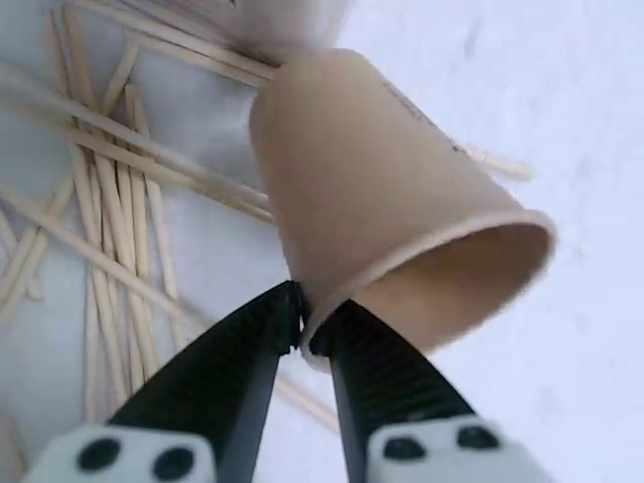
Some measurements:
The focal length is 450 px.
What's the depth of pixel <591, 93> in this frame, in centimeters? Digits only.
21.6

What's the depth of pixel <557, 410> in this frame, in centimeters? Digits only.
22.7

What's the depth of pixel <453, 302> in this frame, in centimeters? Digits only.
16.6

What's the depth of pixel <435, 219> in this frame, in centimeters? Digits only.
10.7

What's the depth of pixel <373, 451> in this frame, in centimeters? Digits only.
7.5

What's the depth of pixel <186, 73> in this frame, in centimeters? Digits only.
20.7

